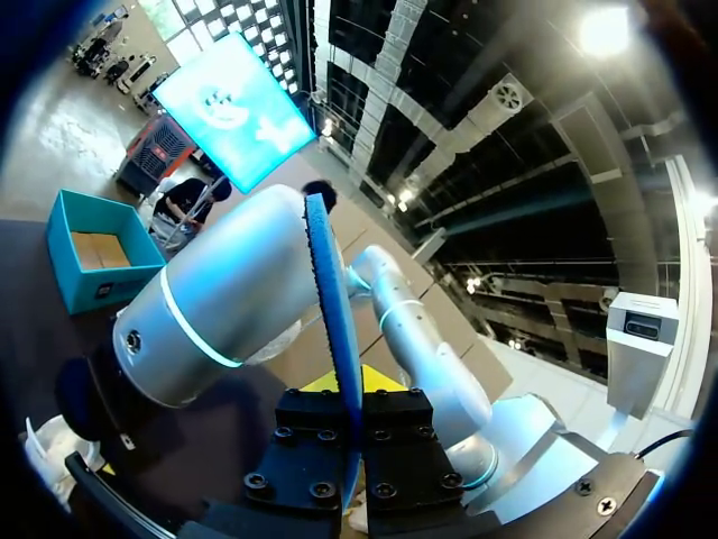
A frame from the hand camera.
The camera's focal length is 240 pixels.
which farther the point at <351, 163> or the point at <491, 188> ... The point at <351, 163>.
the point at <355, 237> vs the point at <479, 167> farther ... The point at <479, 167>.
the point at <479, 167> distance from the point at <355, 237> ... 14.8 ft.
